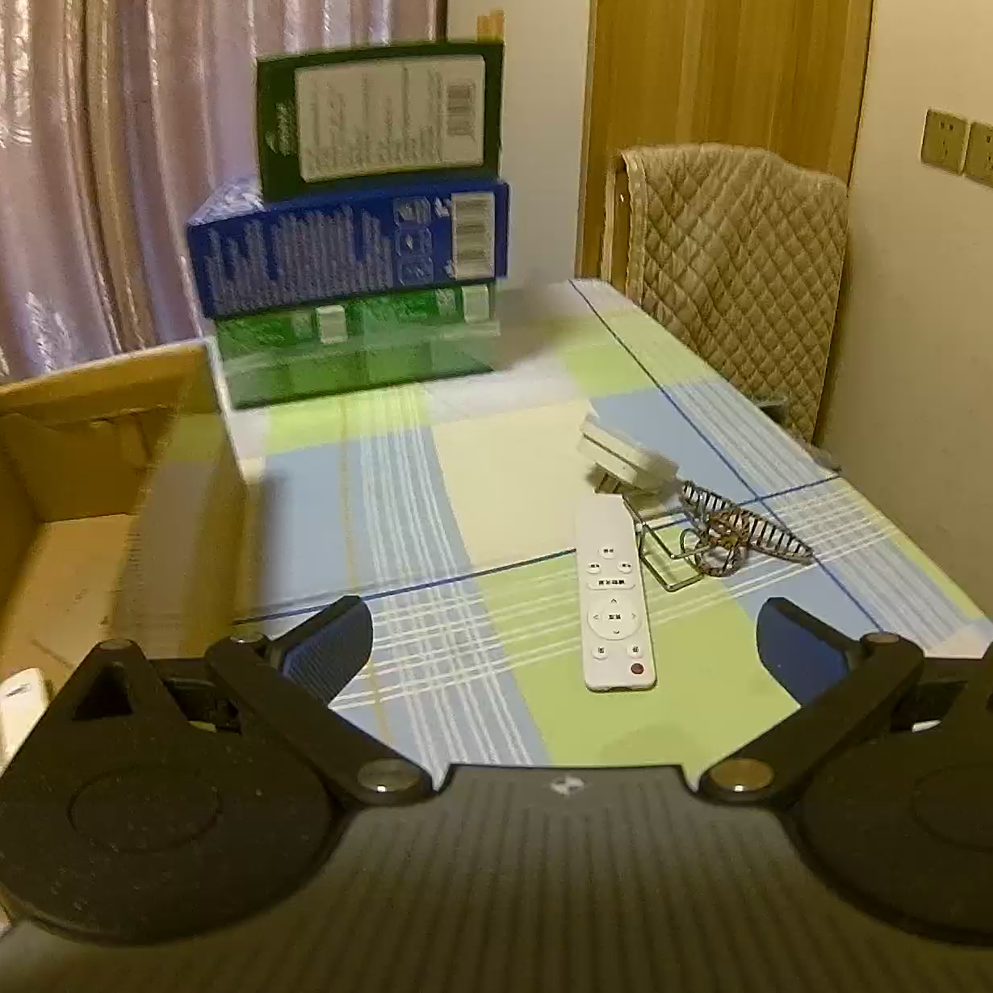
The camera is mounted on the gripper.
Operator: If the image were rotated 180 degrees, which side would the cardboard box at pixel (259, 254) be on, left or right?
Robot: Right.
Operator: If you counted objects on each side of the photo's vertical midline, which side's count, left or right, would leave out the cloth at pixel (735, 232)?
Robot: Left.
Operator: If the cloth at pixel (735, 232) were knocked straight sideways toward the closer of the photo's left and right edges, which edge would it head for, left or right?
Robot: Right.
